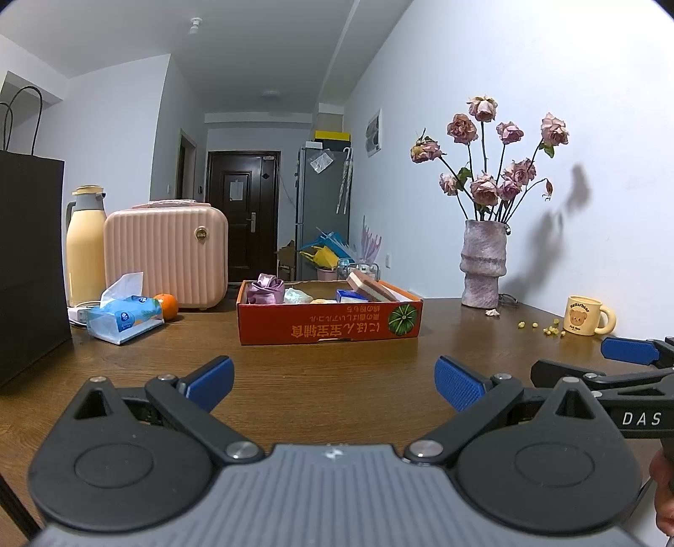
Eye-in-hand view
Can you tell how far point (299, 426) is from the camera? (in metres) 0.295 m
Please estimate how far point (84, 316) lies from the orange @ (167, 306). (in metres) 0.185 m
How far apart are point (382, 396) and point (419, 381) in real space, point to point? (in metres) 0.069 m
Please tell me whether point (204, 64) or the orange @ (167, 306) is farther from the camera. Point (204, 64)
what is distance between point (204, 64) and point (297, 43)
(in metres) 1.065 m
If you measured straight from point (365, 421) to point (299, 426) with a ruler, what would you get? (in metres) 0.069 m
